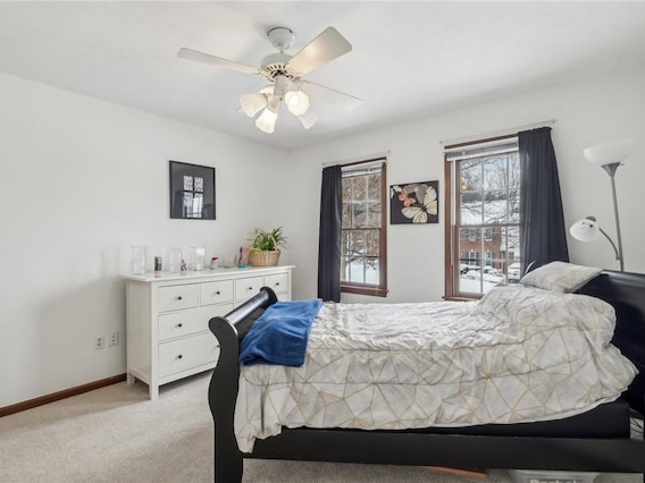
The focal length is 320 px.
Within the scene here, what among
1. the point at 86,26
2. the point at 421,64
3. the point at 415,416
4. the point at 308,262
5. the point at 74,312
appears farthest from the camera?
the point at 308,262

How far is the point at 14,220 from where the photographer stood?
2.51 m

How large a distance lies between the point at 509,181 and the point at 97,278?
384 centimetres

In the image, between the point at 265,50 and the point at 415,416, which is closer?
the point at 415,416

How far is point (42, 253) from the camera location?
2.63 m

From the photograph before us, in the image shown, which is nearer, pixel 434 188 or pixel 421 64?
pixel 421 64

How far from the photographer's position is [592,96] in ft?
7.96

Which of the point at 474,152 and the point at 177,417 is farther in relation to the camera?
the point at 474,152

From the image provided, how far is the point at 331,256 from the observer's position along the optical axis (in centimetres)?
391

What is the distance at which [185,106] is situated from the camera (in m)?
3.03

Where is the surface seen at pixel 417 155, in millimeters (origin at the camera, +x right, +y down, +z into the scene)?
(1014, -911, 3363)

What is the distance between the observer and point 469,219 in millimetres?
3122

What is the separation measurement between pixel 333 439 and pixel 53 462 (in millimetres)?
1706

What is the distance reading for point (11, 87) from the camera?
2490 millimetres

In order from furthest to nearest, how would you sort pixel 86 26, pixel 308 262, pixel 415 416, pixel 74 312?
pixel 308 262
pixel 74 312
pixel 86 26
pixel 415 416

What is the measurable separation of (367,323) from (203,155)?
2718 millimetres

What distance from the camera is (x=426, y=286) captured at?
3.31 m

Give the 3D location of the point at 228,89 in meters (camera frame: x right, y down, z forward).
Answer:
(-0.77, -1.26, 2.66)

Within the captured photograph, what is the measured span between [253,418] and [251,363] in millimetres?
245

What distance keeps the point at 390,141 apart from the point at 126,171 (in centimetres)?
270

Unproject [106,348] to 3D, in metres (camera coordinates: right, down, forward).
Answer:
(-1.96, 0.98, 2.95)

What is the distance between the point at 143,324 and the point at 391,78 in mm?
2887

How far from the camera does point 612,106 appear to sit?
235 centimetres
